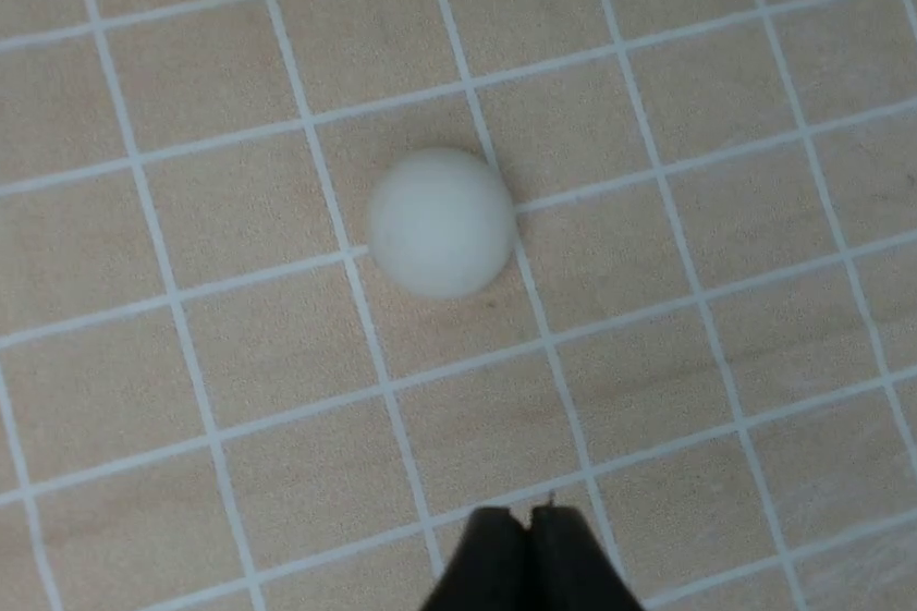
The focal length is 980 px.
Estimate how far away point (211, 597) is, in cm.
25.8
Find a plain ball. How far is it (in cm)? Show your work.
Pixel: (442, 220)
Opposite edges: (442, 147), (442, 300)
Size in pixels = 300 - 147 = 153 px
Real size ~ 4.0 cm
Depth = focal length * real size / size in pixels = 980 * 4.0 / 153 = 25.6 cm
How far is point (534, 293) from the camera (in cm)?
28.2
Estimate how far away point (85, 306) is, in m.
0.26
